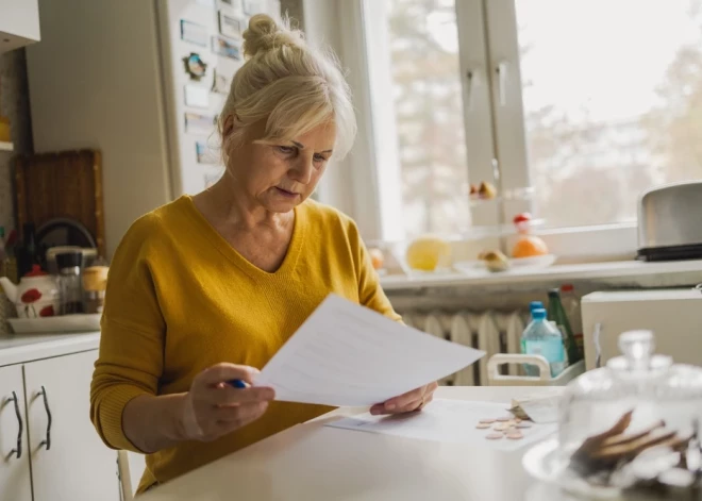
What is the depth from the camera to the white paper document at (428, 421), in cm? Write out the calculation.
Edges: (333, 419), (532, 444)
Physical size across the view ≈ 25.1 cm
Size in pixels = √((532 − 333)² + (444 − 419)²) = 201 px
Focal length ≈ 710 px
Depth = focal length × physical size / size in pixels = 710 × 25.1 / 201 = 88.7 cm
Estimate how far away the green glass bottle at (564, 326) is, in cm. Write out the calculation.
Edges: (549, 290), (574, 363)
Physical size across the view ≈ 19.2 cm
Size in pixels = √((574 − 549)² + (363 − 290)²) = 77 px
Depth = focal length × physical size / size in pixels = 710 × 19.2 / 77 = 177.0 cm
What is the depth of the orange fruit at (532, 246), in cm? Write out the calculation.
Edges: (511, 254), (548, 249)
Physical size across the view ≈ 10.2 cm
Size in pixels = √((548 − 511)² + (254 − 249)²) = 37 px
Depth = focal length × physical size / size in pixels = 710 × 10.2 / 37 = 195.7 cm
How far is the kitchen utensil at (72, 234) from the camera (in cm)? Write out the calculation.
Edges: (35, 234), (93, 237)
Physical size across the view ≈ 16.8 cm
Size in pixels = √((93 − 35)² + (237 − 234)²) = 58 px
Depth = focal length × physical size / size in pixels = 710 × 16.8 / 58 = 205.7 cm
